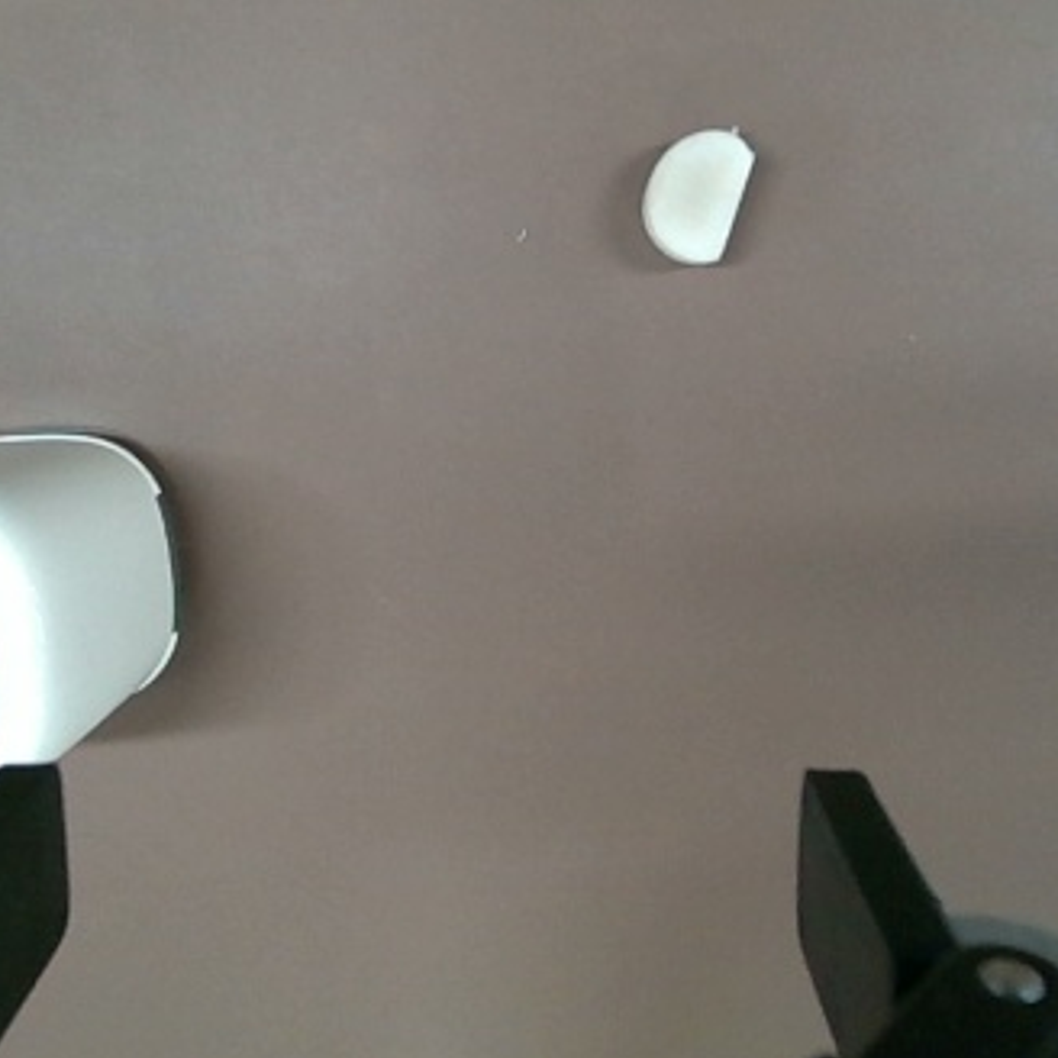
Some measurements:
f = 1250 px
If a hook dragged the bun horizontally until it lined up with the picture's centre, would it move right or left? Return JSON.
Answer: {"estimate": "left"}
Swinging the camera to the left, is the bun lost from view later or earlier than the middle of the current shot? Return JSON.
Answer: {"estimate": "earlier"}
